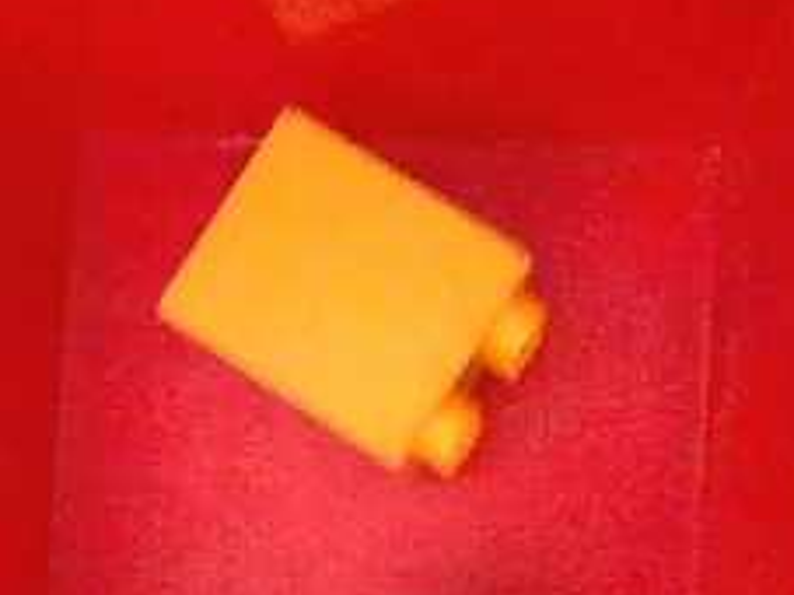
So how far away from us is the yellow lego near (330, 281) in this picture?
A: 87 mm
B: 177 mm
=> B
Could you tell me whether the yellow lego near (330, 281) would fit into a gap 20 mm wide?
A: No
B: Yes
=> A
